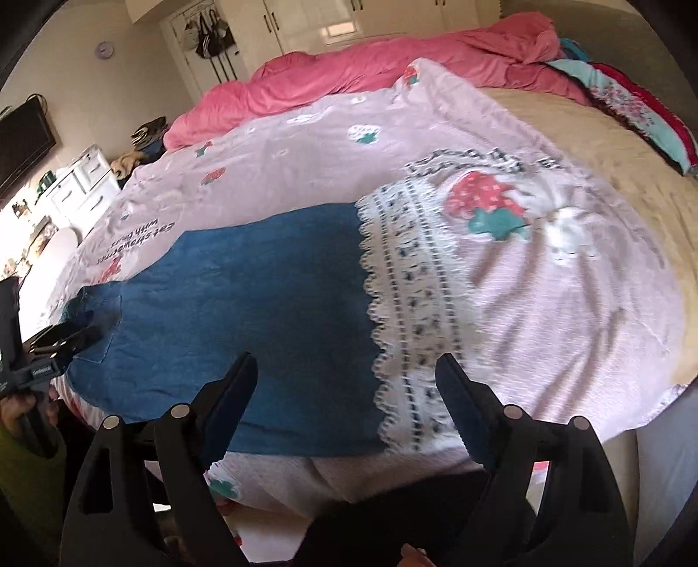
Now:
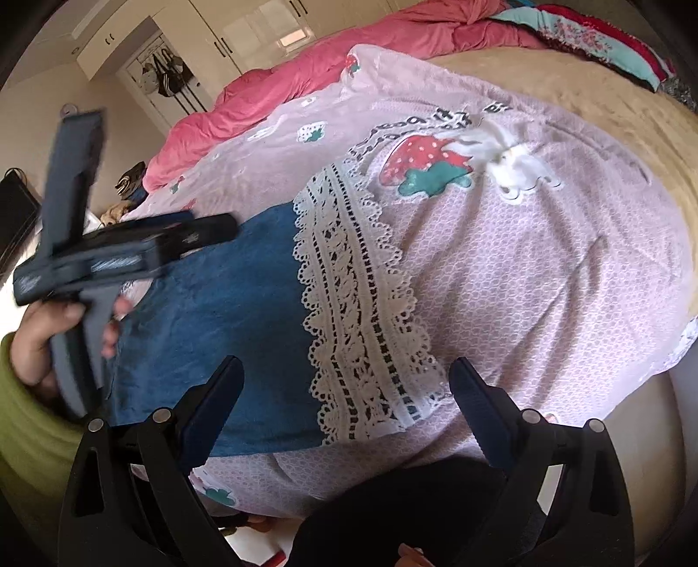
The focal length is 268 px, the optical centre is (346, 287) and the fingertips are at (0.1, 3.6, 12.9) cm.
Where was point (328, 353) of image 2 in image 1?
[398, 368]
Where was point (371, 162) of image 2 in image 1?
[437, 187]
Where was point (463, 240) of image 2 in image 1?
[522, 289]
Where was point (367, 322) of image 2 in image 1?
[447, 348]
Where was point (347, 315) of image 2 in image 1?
[423, 337]
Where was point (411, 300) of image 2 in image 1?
[487, 336]
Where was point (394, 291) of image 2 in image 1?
[472, 325]
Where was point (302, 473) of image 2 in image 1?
[343, 478]
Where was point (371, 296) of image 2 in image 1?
[450, 325]
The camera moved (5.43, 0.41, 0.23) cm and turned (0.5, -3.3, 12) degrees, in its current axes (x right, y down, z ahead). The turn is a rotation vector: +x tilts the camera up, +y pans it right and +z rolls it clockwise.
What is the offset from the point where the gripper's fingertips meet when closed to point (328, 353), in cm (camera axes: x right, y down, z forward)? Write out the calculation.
Same point in image 1: (398, 368)
Lens distortion: small
Corrected for the turn = (398, 368) rotated by (-0.5, 3.3, -12) degrees = (431, 357)
Disparity in x = 431 - 328 = 103 px
Pixels from centre = 431 - 346 = 85 px
Depth = (focal length · move right - pixels from centre · move ahead) / disparity = (268 · 5.43 - 85 · 0.23) / 103 = (1455.24 - 19.55) / 103 = 1435.69 / 103 = 13.9 cm
Right of the camera = (x - centre x) · depth / focal length = (328 - 346) · 13.9 / 268 = -0.9 cm
Down from the camera = (y - centre y) · depth / focal length = (353 - 287) · 13.9 / 268 = 3.4 cm
Offset = (right, down, depth) - fingertips = (-0.9, 3.4, 13.9) - (0.1, 3.6, 12.9) = (-1.0, -0.2, 1.0) cm
If I closed now, would that point be between the fingertips? maybe
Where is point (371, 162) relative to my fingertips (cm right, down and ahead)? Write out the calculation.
Same point in image 1: (437, 187)
Lens distortion: too large to triangulate
Estimated depth ≈ 22.1 cm
Right of the camera ≈ 2.3 cm
Down from the camera ≈ -11.2 cm
Offset = (right, down, depth) - fingertips = (2.3, -11.2, 22.1) - (0.1, 3.6, 12.9) = (2.2, -14.8, 9.2) cm
If I closed now, would that point be between the fingertips? no
